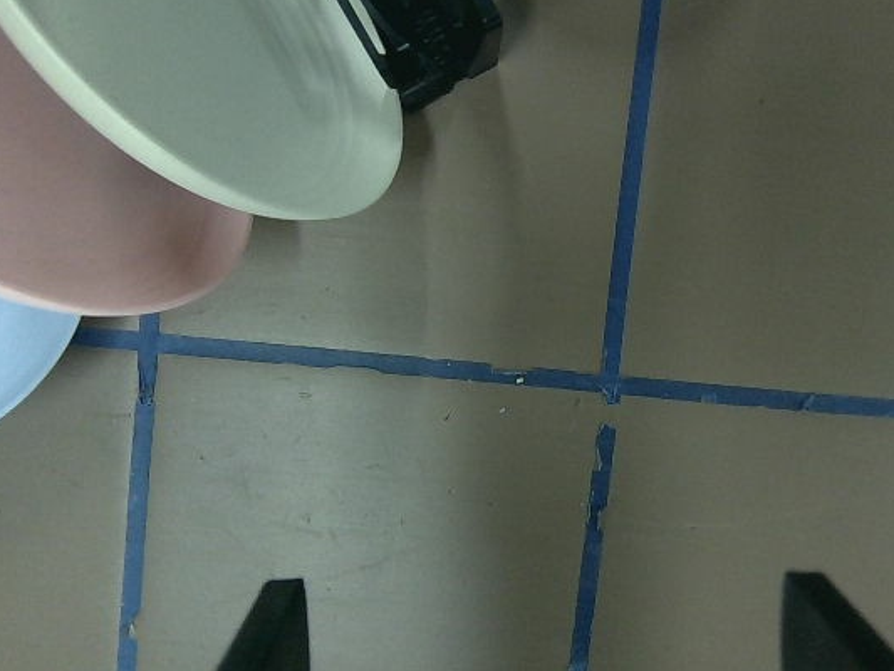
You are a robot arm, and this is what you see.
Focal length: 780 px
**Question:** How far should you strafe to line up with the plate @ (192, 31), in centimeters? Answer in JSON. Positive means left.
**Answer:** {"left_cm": 12.4}

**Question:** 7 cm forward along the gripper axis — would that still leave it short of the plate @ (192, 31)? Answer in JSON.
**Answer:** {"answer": true}

